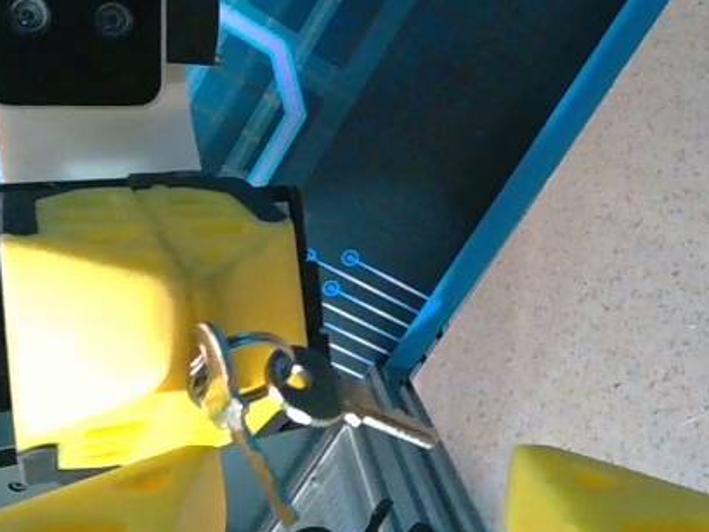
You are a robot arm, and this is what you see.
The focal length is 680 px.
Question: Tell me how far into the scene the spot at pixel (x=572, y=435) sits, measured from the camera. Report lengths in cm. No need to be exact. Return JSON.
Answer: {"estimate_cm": 45}

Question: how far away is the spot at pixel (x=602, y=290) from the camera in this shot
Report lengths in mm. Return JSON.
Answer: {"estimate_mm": 481}

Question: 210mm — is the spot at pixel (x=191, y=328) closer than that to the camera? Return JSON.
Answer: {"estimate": true}

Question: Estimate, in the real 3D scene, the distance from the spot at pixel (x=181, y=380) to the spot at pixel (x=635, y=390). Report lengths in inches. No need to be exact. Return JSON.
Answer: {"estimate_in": 15}

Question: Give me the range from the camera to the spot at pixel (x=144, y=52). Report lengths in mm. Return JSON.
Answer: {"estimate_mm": 162}

